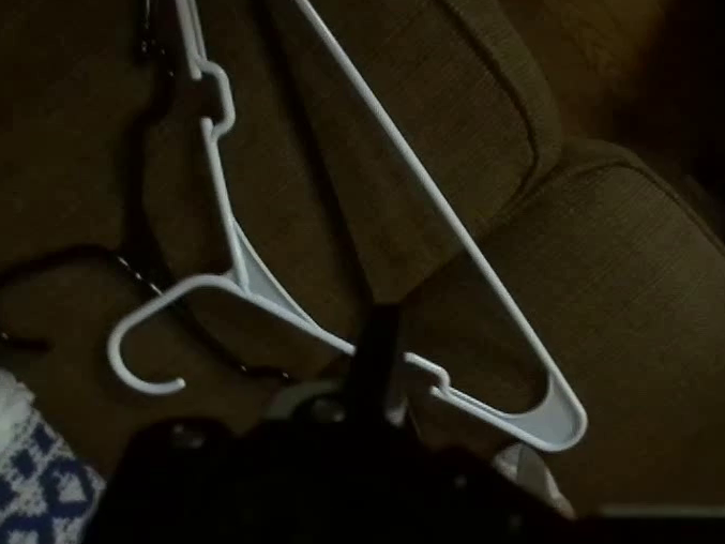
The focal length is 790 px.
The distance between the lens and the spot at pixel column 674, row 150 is 36.0 in.
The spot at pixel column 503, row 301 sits 19.0 in from the camera.
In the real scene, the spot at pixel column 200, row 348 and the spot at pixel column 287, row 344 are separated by 2.1 in, point to point.
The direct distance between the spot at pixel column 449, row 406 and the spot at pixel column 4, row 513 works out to 10.4 in.
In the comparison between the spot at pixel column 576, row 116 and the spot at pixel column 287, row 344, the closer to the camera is the spot at pixel column 287, row 344.
